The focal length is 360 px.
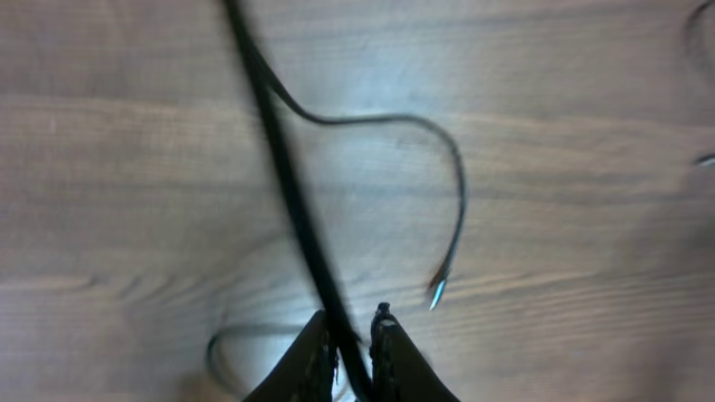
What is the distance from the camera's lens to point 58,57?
0.31 m

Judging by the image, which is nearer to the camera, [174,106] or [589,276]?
[174,106]

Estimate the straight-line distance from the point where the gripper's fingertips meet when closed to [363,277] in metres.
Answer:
0.28

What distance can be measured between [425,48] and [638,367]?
1.438 feet

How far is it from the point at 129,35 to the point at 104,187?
13.6cm

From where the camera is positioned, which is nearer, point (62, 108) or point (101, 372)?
point (62, 108)

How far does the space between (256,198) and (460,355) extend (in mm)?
274

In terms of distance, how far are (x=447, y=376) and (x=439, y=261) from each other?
13.3 cm

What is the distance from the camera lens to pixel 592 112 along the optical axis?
1.205ft

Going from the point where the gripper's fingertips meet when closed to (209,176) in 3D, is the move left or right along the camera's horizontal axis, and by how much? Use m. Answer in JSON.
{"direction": "left", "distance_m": 0.138}

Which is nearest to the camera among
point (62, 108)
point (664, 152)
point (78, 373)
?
point (62, 108)

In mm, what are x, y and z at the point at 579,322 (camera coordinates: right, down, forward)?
(247, 135, 403)

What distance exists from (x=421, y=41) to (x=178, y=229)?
289 millimetres

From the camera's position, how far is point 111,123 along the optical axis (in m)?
0.32

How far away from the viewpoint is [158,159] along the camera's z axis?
0.33 metres

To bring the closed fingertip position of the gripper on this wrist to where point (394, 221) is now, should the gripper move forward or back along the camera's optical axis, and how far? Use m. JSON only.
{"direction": "forward", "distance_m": 0.267}

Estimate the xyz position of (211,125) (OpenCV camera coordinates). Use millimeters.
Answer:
(-134, -70, 329)

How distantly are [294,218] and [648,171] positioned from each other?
376 millimetres

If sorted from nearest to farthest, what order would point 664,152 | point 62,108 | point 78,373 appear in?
1. point 62,108
2. point 78,373
3. point 664,152

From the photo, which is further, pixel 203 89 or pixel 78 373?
pixel 78 373

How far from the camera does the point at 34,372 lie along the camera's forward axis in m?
0.34

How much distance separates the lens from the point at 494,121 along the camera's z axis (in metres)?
0.36

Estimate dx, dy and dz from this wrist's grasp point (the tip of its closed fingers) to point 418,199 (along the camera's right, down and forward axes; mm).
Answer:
(60, -36, 266)

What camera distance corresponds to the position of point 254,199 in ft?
1.13

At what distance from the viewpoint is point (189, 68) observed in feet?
1.05

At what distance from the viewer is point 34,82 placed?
0.31 metres

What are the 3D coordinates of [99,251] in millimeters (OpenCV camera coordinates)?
(-242, 47, 335)
